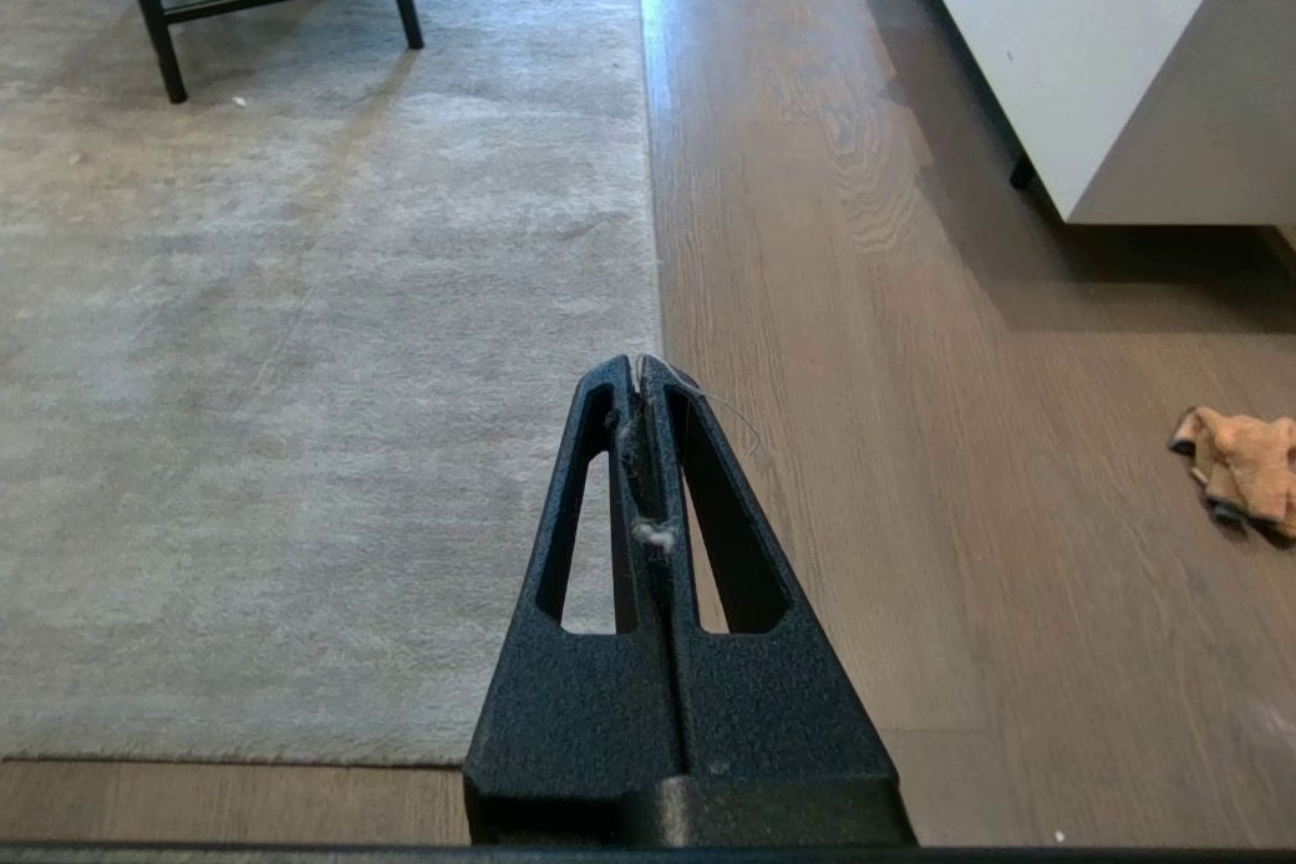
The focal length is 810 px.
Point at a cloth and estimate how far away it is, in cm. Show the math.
Position in the image: (1251, 471)
Endpoints: (1241, 526), (1255, 417)
Span in pixels = √((1255 - 1241)² + (526 - 417)²) = 110 px
Actual span ≈ 11.4 cm
Distance = focal length × actual span / span in pixels = 810 × 11.4 / 110 = 83.9 cm
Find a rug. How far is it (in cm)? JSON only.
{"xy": [204, 340], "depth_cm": 98.3}
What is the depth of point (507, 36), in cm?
141.1
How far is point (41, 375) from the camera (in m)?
0.95
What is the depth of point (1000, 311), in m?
1.01
